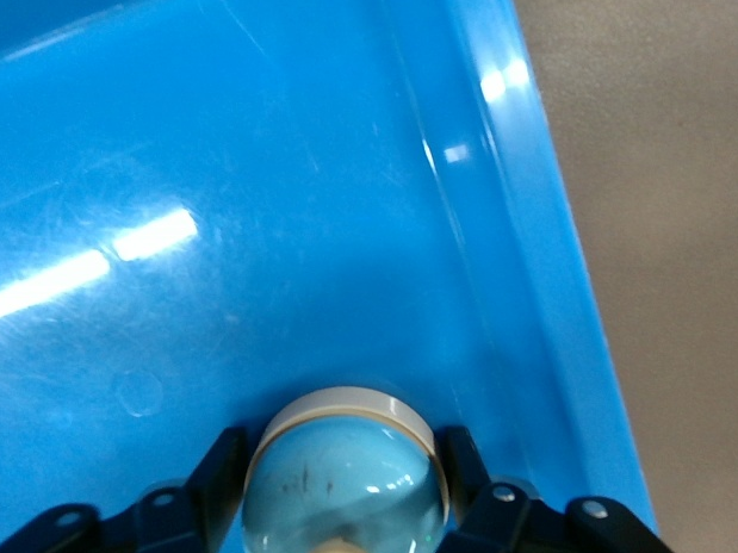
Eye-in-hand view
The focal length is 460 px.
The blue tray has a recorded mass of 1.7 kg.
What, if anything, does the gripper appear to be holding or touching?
The black gripper parts are positioned on either side of a glossy, light blue dome-shaped object with a cream rim, although it is unclear whether it is being held or is part of the gripper.
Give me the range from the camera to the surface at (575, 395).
11.8cm
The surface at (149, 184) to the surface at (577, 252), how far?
12.2cm
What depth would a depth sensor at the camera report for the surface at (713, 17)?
12.9cm
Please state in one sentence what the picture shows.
The picture shows a glossy blue tray viewed from above, with a rounded, pale-rimmed light blue object between black gripper parts at the bottom edge.
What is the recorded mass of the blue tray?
1.7 kg
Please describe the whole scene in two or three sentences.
A shiny blue tray with light scratches and bright reflections fills most of the view, and a plain brownish surface is visible to its right. At the bottom, black gripper parts with metal screws flank a glossy, light blue dome-shaped object with a cream rim.
